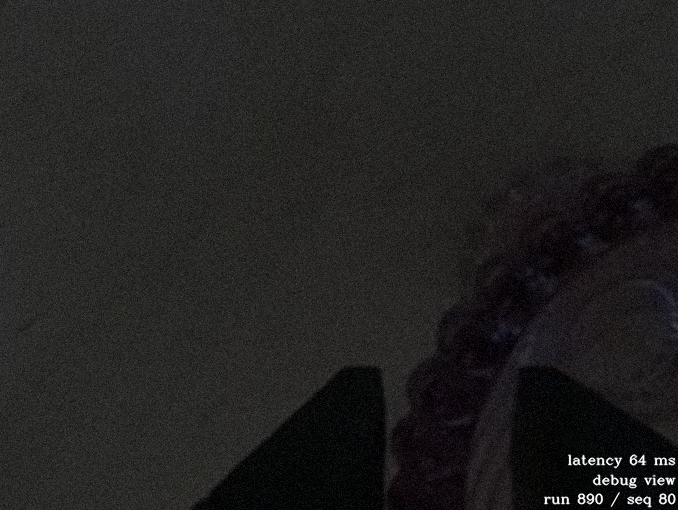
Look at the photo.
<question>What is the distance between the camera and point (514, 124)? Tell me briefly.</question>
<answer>The distance between the lens and point (514, 124) is 0.175 m.</answer>
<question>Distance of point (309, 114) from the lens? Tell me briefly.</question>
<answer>The image puts point (309, 114) at a depth of 0.175 m.</answer>
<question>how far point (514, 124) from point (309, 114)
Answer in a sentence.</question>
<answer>Measured in 3D, the distance from point (514, 124) to point (309, 114) is 0.034 m.</answer>
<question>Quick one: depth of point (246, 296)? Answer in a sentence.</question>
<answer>In this image, the depth of point (246, 296) is roughly 0.182 m.</answer>
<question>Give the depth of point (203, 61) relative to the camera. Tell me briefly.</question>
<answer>The z-distance from the camera to point (203, 61) is 0.173 m.</answer>
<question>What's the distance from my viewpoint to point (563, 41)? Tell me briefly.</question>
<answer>The camera's distance to point (563, 41) comes out to 0.173 m.</answer>
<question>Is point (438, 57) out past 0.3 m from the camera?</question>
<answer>nope</answer>
